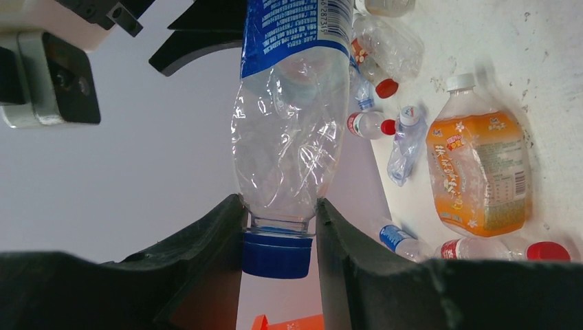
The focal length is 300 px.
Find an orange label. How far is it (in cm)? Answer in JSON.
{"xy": [474, 142], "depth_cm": 32.7}
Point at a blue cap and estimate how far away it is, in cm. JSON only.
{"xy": [276, 256], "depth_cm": 11.5}
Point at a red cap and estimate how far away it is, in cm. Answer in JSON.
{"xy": [543, 250], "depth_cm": 30.0}
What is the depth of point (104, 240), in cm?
73.3
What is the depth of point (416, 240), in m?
0.651
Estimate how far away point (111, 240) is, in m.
0.735
